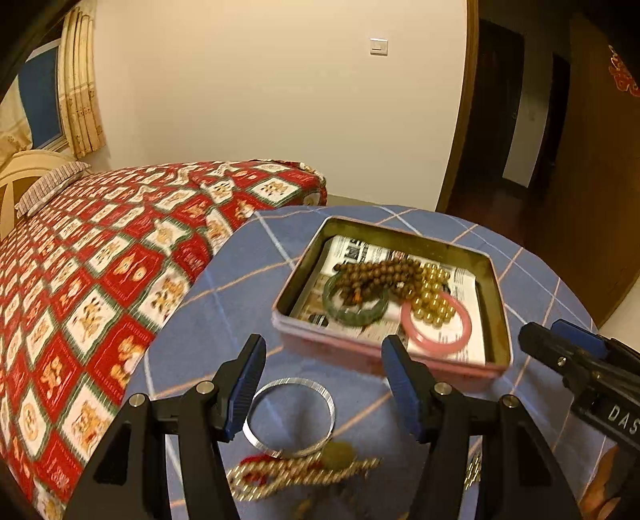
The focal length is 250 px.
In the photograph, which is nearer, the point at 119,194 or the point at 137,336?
the point at 137,336

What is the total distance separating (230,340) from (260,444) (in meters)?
0.096

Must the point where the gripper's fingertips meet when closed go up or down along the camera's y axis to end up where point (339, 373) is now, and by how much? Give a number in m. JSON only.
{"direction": "down", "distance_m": 0.045}

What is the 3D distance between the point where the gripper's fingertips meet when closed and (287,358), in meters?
0.083

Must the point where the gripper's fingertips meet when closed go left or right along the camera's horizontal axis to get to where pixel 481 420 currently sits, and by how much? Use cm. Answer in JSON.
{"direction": "right", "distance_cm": 5.2}

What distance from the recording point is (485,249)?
30.8cm

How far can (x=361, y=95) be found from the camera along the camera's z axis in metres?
1.015

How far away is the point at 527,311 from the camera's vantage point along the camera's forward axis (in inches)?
9.02

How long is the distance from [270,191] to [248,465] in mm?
419

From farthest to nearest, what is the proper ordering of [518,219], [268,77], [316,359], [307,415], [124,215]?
[518,219], [268,77], [124,215], [316,359], [307,415]

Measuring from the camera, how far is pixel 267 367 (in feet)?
0.633

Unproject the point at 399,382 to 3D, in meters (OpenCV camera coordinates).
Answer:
(0.030, 0.042, 0.087)

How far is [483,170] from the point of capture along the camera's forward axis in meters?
2.285

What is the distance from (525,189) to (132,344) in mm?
3597

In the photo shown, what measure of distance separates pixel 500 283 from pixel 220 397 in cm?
33.5

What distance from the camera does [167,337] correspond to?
0.640ft

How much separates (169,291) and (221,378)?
0.226 meters

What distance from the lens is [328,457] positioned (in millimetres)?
133

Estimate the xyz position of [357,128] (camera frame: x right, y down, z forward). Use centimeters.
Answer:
(18.9, -79.7, 115.2)

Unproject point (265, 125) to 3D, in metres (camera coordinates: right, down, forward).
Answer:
(-0.344, -0.913, 1.268)

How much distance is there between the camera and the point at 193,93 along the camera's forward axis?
1179 millimetres

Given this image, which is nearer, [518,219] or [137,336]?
[137,336]

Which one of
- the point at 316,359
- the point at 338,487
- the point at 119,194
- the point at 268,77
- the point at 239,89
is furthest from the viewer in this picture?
the point at 239,89

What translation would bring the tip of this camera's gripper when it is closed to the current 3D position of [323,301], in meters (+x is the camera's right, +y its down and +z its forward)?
(0.002, -0.010, 0.103)

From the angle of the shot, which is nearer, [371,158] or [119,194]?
[119,194]

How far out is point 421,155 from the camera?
1145 millimetres

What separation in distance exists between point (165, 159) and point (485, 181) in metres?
3.416
